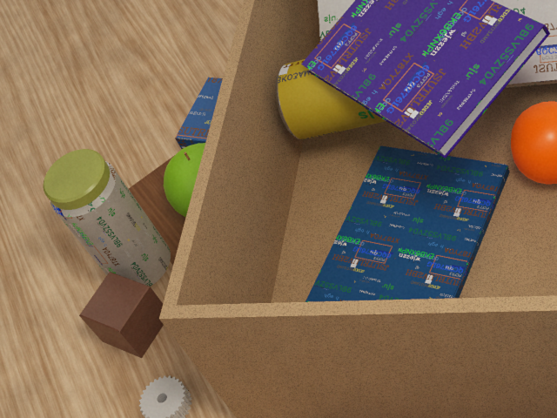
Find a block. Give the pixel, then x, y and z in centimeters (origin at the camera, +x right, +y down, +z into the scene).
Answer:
(124,314), at (-14.0, 9.6, 97.9)

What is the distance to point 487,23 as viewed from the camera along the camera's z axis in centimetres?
88.5

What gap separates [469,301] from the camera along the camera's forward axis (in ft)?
2.399

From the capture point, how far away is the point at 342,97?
976mm

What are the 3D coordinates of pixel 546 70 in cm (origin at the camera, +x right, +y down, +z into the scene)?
(24.5, -12.7, 98.5)

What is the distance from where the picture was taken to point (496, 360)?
0.775 m

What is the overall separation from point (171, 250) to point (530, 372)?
16.58 inches

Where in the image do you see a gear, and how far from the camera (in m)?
(165, 399), 0.966 m

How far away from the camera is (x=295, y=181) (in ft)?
3.524

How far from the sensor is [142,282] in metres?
1.042

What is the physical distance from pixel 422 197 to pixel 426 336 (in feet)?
0.841

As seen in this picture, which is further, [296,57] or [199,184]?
[296,57]

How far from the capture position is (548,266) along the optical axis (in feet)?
3.028

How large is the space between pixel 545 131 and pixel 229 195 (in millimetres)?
276

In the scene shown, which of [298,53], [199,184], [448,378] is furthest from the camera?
[298,53]

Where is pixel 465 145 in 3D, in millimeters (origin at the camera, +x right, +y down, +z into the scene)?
(179, -60, 1031)

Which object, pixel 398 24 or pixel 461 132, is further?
pixel 398 24

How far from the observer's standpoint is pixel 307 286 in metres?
0.992

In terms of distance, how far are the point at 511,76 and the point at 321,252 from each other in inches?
10.05
